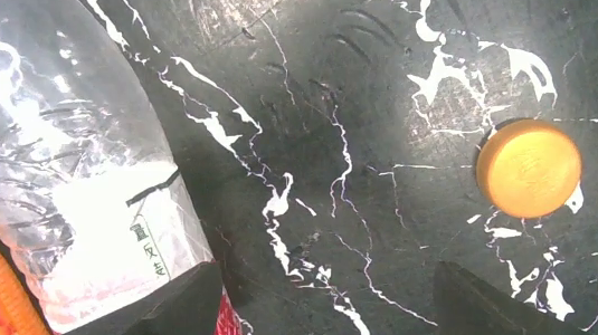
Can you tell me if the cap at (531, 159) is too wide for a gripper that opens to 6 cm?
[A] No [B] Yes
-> A
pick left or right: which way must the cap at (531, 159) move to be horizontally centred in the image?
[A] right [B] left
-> B
